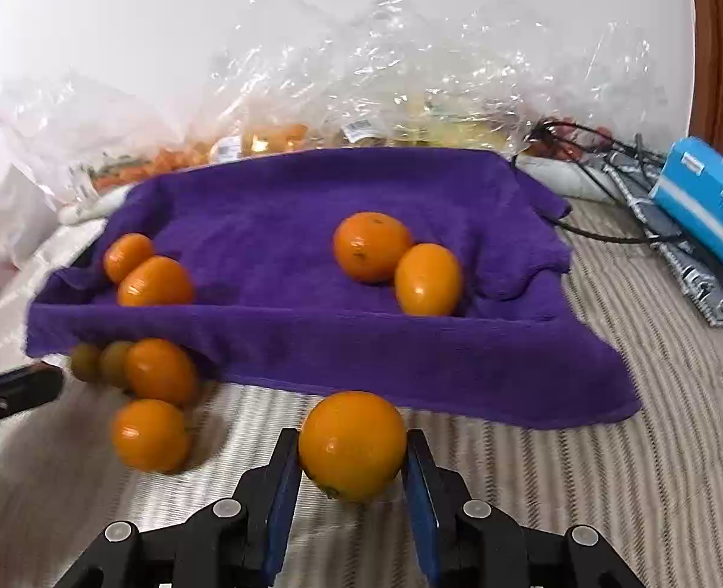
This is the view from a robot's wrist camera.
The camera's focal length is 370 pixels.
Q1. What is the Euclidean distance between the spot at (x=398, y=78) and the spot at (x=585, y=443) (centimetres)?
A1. 35.6 centimetres

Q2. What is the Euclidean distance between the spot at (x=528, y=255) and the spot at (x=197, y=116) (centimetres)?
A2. 44.5 centimetres

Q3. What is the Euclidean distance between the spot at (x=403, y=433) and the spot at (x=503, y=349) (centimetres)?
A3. 4.9 centimetres

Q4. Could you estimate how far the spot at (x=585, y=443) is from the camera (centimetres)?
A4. 12.1 centimetres

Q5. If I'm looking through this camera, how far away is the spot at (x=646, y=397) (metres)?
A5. 0.131 metres

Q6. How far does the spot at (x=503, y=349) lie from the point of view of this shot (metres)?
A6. 0.124 metres

